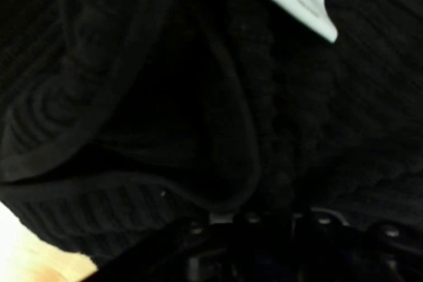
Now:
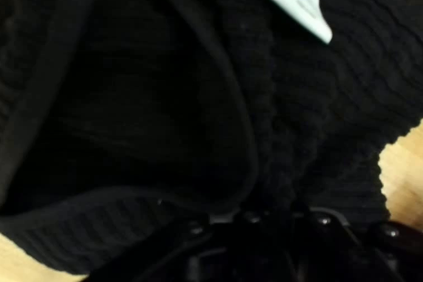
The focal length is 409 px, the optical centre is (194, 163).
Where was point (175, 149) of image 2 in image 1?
moved
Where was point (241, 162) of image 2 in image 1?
moved
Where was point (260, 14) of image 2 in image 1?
moved
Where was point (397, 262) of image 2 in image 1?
on the gripper
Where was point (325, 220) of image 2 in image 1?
on the gripper
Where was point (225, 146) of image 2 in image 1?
moved
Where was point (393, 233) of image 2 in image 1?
on the gripper
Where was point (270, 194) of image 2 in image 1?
on the gripper
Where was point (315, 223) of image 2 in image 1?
on the gripper
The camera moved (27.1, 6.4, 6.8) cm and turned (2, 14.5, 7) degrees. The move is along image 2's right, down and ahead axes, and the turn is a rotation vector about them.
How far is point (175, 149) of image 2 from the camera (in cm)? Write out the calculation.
Match in image 1: it moved, so can't triangulate
Depth by eye ≈ 15.6 cm
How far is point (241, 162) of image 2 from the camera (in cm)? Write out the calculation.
Match in image 1: it moved, so can't triangulate
Depth by eye ≈ 14.8 cm
